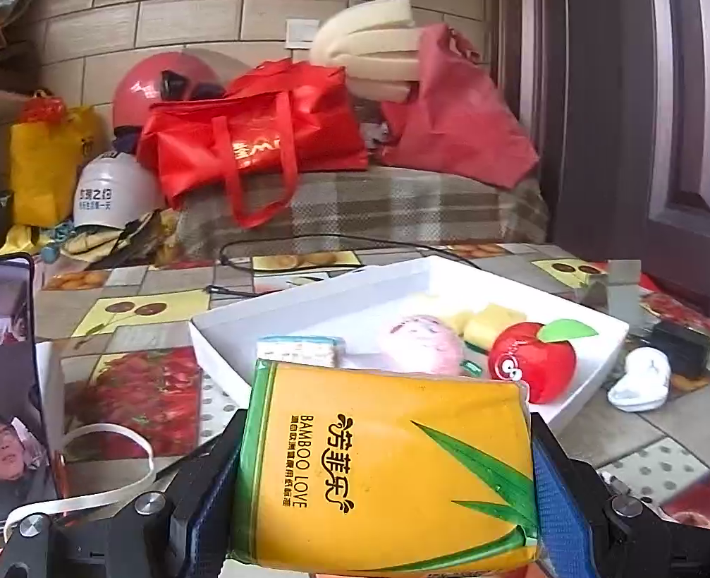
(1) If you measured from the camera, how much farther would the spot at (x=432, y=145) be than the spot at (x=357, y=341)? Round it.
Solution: 41 centimeters.
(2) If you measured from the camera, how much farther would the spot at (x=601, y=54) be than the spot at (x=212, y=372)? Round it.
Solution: 46 centimeters.
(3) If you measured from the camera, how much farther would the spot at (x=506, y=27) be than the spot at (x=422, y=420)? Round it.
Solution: 80 centimeters.
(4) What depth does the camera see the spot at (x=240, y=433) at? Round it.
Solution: 10 centimeters.
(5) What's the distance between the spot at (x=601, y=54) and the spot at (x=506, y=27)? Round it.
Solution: 25 centimeters.
